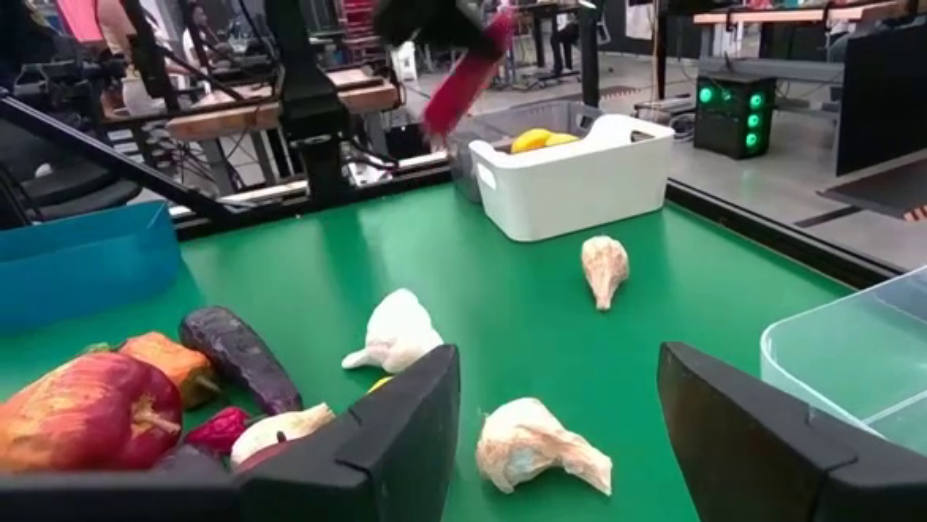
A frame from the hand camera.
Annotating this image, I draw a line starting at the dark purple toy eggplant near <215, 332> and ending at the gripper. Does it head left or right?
right
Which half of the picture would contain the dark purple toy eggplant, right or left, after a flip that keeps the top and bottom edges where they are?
right
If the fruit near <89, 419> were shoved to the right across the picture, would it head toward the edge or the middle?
the middle
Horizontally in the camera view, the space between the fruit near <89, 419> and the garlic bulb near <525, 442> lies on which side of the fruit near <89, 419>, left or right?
right
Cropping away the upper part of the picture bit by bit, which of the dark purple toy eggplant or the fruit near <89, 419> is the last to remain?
the fruit
